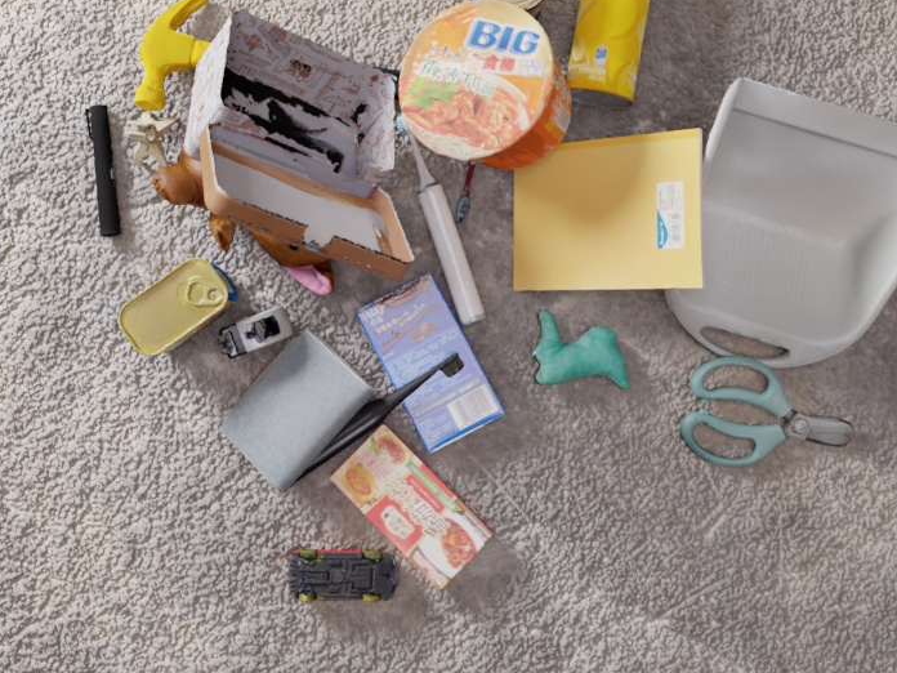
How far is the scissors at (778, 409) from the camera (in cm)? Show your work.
Edge pixels: (692, 392), (852, 427)
True span across the view: about 16.1 cm
Span in the image = sqrt((852 - 692)^2 + (427 - 392)^2) = 164 px
Focal length: about 1180 px
Distance = focal length * true span / span in the image = 1180 * 16.1 / 164 = 115.8 cm
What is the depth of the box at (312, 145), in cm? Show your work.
Edge pixels: (182, 150), (410, 246)
True span across the view: about 21.3 cm
Span in the image = sqrt((410 - 182)^2 + (246 - 150)^2) = 247 px
Distance = focal length * true span / span in the image = 1180 * 21.3 / 247 = 101.8 cm
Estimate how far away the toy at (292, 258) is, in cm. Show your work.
Edge pixels: (161, 167), (326, 293)
True span across the view: about 19.8 cm
Span in the image = sqrt((326 - 161)^2 + (293 - 167)^2) = 208 px
Distance = focal length * true span / span in the image = 1180 * 19.8 / 208 = 112.3 cm
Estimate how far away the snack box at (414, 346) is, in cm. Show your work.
Edge pixels: (393, 290), (468, 434)
True span across the view: about 15.8 cm
Span in the image = sqrt((468 - 393)^2 + (434 - 290)^2) = 162 px
Distance = focal length * true span / span in the image = 1180 * 15.8 / 162 = 115.1 cm
